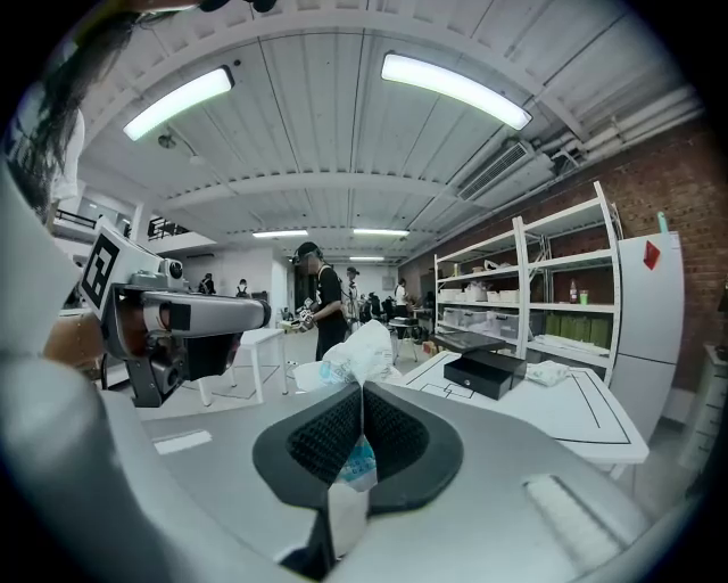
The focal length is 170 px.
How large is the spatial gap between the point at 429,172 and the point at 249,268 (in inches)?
209.11

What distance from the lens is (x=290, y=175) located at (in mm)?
2096

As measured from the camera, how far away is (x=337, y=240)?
5.036 m

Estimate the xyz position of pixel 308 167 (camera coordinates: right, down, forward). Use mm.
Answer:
(-772, -1779, 2050)

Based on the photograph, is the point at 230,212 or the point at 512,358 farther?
the point at 230,212

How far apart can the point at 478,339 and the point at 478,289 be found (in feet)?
3.812

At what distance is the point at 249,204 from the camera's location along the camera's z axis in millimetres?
2688

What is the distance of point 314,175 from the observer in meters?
2.139

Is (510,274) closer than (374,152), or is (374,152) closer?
(374,152)

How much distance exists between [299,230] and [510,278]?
3902 millimetres

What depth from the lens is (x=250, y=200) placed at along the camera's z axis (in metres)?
2.591

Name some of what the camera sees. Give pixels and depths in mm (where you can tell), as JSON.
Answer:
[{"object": "white table", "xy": [569, 413]}, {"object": "black box", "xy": [499, 372], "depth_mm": 513}, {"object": "crumpled white cloth", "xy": [546, 370]}]

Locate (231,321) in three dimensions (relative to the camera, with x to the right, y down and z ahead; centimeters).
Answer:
(-10.5, 2.2, 11.6)

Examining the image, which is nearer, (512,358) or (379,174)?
(512,358)

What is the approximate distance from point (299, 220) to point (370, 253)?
2.478 meters

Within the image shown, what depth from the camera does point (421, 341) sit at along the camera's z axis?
3.766 meters

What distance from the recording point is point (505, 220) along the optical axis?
88.85 inches

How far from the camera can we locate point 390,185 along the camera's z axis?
7.506 feet
